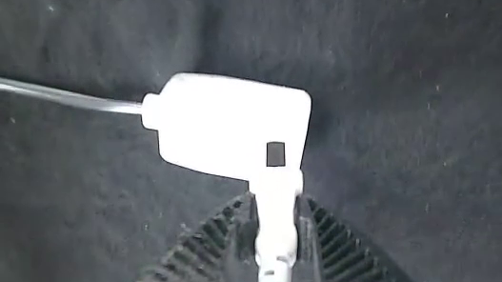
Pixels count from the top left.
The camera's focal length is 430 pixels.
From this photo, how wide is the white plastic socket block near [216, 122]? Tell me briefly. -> Somewhere near 3.6 cm.
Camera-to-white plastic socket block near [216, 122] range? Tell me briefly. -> 14.4 cm or so.
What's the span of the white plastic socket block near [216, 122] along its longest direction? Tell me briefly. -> close to 5.7 cm
